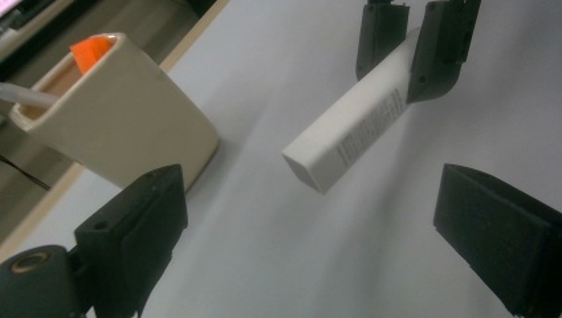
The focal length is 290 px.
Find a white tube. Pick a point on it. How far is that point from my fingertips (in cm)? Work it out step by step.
Where the fingertips would meet: at (307, 175), depth ≈ 11.2 cm
White tube: at (336, 139), depth ≈ 11.0 cm
Forward = object depth − fingertip depth = 11.0 − 11.2 = -0.2 cm
Right of the fingertips ≈ 1.1 cm
Down from the fingertips ≈ -1.4 cm
Distance = √(forward² + right² + down²) = √((-0.2)² + 1.1² + (-1.4)²) = 1.8 cm
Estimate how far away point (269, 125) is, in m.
0.23
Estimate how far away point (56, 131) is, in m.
0.15
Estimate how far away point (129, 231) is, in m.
0.06
